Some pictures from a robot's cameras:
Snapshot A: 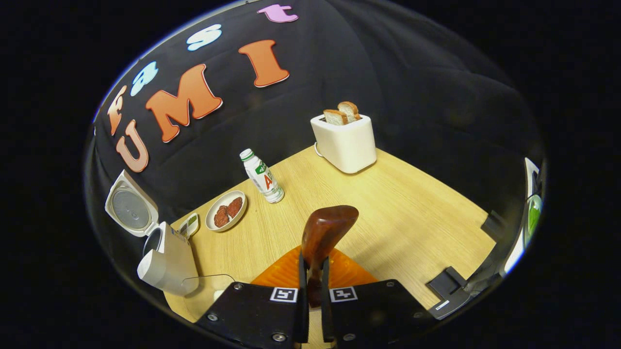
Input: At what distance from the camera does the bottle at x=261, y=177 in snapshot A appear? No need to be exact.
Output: 41 centimeters.
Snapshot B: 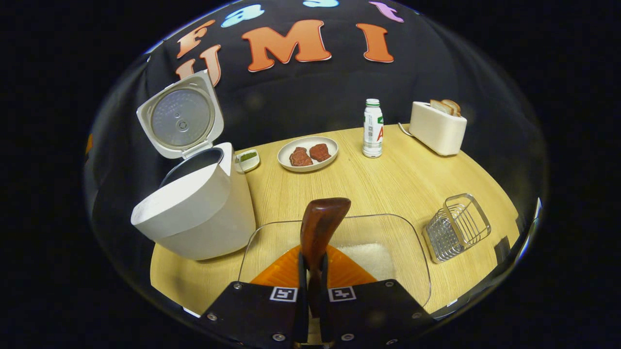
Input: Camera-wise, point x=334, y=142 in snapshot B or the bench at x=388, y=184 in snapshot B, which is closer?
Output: The bench at x=388, y=184 in snapshot B.
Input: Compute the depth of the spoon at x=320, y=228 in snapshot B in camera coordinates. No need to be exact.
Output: 9 centimeters.
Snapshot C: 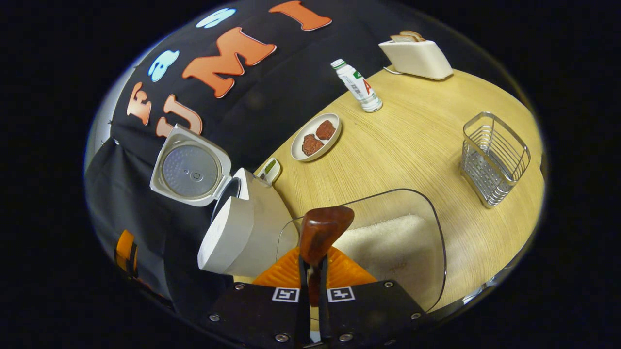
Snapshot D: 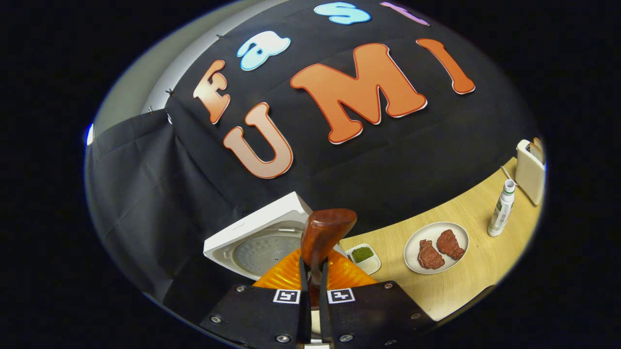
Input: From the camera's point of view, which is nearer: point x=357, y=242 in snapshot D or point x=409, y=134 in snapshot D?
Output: Point x=409, y=134 in snapshot D.
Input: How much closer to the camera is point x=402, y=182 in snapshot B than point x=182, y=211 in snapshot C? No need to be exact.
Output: 55 centimeters.
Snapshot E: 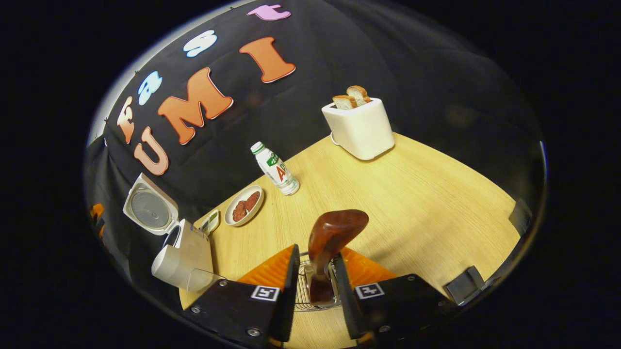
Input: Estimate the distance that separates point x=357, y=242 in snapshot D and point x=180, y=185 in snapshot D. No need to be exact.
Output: 111 centimeters.
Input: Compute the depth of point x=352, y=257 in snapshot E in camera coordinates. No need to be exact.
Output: 11 centimeters.
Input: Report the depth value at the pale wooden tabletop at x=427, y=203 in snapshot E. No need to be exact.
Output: 22 centimeters.
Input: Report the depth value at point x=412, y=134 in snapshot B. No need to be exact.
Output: 51 centimeters.
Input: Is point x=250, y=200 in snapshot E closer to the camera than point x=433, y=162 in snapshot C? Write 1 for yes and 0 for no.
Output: 0
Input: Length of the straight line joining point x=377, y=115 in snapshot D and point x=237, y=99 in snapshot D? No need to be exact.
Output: 51 centimeters.
